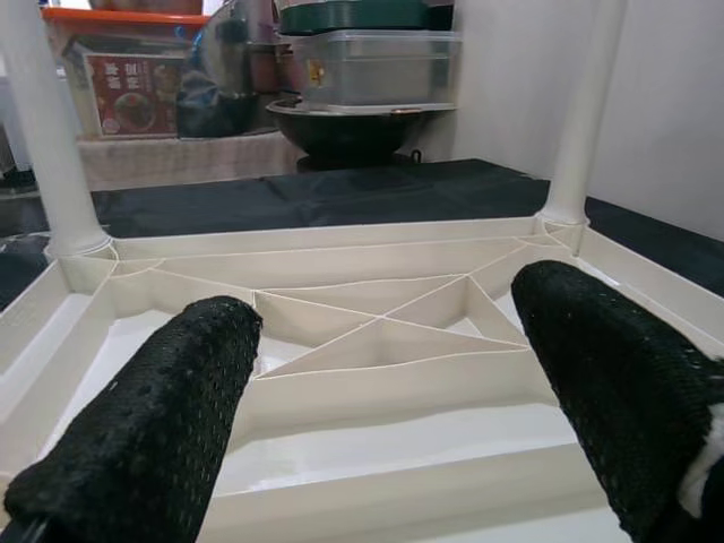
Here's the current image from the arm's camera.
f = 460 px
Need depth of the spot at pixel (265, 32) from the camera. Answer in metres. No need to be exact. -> Around 1.18 metres.
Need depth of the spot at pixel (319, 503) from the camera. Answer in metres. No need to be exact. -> Around 0.18 metres.
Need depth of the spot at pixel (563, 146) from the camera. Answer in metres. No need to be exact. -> Around 0.47 metres.
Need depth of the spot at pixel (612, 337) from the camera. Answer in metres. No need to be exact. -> Around 0.07 metres.
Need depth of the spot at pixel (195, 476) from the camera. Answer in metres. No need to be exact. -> Around 0.07 metres.
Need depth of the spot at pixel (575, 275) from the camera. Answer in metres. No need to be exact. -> Around 0.09 metres.
